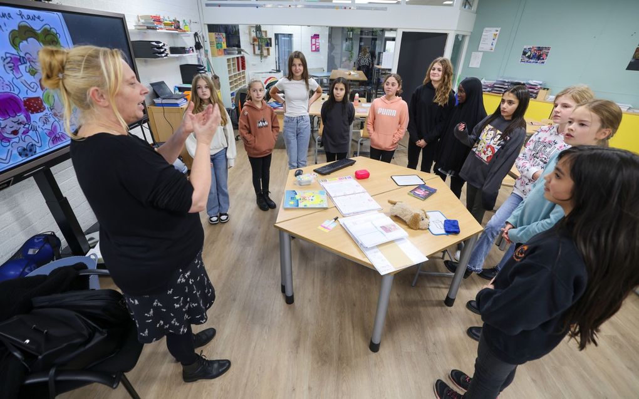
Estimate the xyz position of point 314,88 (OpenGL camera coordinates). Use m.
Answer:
(-0.06, 1.35, -3.36)

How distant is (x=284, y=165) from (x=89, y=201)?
11.4 ft

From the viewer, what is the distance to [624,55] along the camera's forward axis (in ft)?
13.0

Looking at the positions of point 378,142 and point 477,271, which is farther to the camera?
point 378,142

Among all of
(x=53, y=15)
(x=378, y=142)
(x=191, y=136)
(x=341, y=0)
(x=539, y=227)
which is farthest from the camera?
(x=341, y=0)

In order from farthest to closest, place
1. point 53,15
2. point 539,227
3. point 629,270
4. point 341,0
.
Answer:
point 341,0, point 53,15, point 539,227, point 629,270

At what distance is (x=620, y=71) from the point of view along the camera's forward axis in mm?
4023

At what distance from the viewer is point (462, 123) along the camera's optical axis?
7.75 ft

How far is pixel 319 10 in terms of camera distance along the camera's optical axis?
474cm

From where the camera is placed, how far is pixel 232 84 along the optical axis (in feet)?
19.4

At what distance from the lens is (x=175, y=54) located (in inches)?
147

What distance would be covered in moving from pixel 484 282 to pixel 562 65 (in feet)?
14.5

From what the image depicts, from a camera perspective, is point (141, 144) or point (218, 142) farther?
point (218, 142)

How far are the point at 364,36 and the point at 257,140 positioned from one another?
528cm

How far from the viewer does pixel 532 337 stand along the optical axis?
3.24ft

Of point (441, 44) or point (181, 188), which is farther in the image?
point (441, 44)

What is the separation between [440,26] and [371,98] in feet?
6.50

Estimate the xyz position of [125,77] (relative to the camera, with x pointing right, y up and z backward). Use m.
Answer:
(-0.65, 0.40, -0.92)

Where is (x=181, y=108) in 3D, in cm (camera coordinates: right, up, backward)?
(-179, 118, -359)

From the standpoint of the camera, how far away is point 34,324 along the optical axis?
41.1 inches

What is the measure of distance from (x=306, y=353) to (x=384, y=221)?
97 cm

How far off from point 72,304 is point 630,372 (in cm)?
309

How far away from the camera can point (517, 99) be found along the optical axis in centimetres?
200
